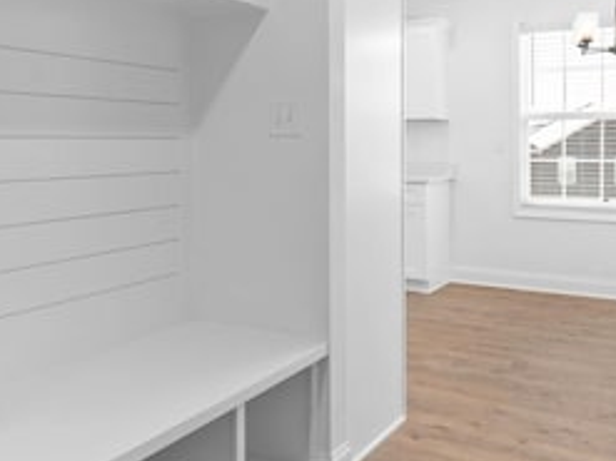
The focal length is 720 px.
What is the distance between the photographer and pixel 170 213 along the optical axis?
2.65 metres

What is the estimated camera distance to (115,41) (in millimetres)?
2315

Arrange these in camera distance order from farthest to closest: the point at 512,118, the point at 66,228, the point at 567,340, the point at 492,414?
the point at 512,118
the point at 567,340
the point at 492,414
the point at 66,228

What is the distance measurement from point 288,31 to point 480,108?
413 centimetres

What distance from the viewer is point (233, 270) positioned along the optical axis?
266cm

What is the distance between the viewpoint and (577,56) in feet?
19.2

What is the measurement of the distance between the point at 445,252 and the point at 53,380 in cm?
457

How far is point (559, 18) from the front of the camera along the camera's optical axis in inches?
228

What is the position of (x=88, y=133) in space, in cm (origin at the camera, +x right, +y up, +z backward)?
(-71, 32, -226)

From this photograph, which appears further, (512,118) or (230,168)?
(512,118)

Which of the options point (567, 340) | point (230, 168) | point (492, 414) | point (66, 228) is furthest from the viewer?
point (567, 340)

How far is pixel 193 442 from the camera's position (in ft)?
7.42

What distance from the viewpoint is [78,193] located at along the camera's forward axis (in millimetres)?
2255

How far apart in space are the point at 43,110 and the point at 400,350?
6.03 feet

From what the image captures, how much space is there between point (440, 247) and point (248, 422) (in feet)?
12.2

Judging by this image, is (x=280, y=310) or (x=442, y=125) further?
(x=442, y=125)

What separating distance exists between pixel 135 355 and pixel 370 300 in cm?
96

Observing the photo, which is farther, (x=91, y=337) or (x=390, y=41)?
(x=390, y=41)

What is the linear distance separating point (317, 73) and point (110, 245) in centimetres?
91

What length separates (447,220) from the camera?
6.33m

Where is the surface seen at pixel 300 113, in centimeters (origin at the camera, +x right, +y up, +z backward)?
(-3, 41, -246)

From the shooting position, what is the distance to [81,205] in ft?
7.44

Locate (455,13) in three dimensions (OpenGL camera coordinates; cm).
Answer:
(129, 193, -622)
